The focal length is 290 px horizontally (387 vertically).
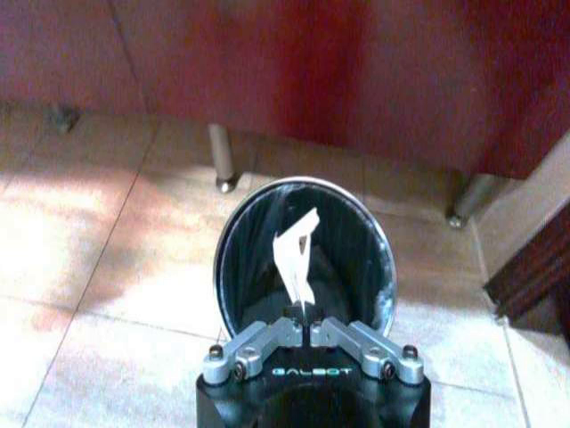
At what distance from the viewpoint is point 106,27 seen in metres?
0.492

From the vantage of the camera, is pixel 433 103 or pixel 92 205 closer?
pixel 433 103

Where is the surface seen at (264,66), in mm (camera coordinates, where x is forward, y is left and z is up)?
(500, 40, 199)

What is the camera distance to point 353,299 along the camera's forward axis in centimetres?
49.2

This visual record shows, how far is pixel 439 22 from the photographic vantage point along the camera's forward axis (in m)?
0.419

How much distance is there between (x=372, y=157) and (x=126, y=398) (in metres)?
0.739

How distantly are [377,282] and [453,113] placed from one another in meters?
0.288

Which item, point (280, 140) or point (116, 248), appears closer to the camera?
point (116, 248)

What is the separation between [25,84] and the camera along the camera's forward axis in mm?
591

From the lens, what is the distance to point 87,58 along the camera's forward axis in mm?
534

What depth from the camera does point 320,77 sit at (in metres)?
0.499

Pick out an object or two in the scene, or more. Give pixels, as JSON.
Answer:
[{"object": "white sachet", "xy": [296, 258]}]

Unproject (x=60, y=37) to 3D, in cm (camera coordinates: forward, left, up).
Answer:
(51.5, 40.5, 24.5)

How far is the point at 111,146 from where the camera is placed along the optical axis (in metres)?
0.820

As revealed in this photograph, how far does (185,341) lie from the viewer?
0.595m

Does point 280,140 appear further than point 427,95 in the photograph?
Yes

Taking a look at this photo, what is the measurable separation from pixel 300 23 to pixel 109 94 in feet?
1.326

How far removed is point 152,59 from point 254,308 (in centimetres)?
38.0
